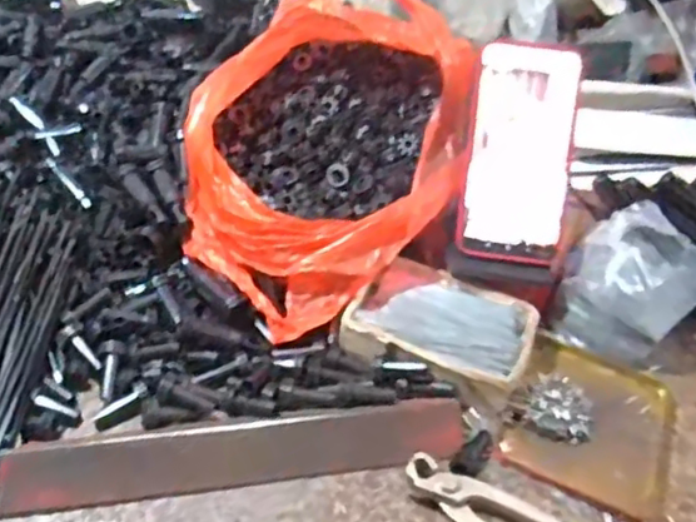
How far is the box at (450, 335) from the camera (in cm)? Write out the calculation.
Opposite edges: (357, 295), (529, 364)
Actual span ≈ 13.6 cm
Apparent span = sqrt((529 - 357)^2 + (364 - 295)^2) = 185 px
Focal length ≈ 770 px
Depth = focal length * actual span / apparent span = 770 * 13.6 / 185 = 56.6 cm
